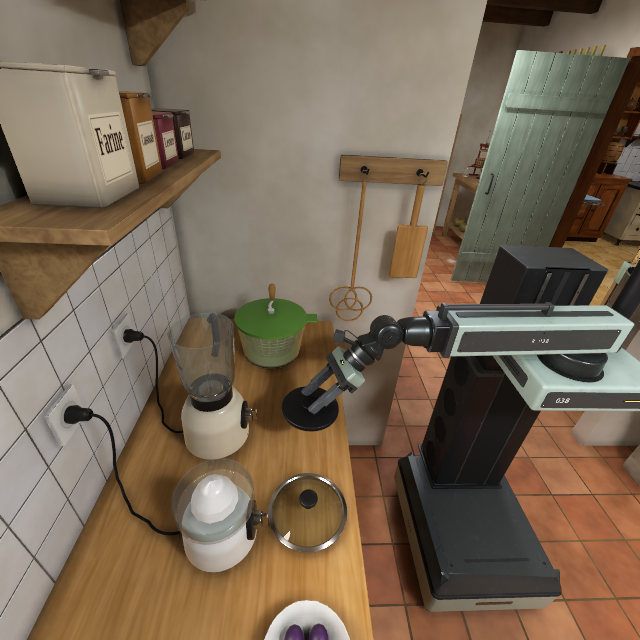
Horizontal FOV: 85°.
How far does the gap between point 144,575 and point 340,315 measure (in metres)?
1.062

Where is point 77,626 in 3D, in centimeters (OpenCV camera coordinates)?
(-42.5, 53.7, 61.3)

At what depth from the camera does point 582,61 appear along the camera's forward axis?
2798 mm

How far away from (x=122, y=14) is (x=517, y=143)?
3.286 meters

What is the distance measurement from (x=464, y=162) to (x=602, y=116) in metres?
2.119

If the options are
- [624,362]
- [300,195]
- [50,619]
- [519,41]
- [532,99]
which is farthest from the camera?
[519,41]

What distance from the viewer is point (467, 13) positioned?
973 mm

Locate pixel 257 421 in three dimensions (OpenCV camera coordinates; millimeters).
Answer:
(-181, 294, 1012)

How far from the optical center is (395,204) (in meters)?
1.254

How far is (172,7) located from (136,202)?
2.104 feet

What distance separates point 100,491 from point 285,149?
1.085m

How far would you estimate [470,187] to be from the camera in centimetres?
431.0

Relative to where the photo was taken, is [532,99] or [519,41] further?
[519,41]

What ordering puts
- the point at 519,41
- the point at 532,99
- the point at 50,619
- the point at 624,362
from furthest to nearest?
the point at 519,41
the point at 532,99
the point at 624,362
the point at 50,619

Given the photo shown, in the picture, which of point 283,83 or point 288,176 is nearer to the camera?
point 283,83

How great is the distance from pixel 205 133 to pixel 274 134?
0.714ft

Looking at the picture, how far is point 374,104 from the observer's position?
3.554ft

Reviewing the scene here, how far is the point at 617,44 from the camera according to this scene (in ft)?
9.717

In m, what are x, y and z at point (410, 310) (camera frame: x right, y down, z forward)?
(0.389, -0.041, 1.504)

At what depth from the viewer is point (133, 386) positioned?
0.962 metres

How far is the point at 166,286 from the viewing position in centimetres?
118.3

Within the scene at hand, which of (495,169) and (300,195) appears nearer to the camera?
(300,195)

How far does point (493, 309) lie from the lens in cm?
82.9
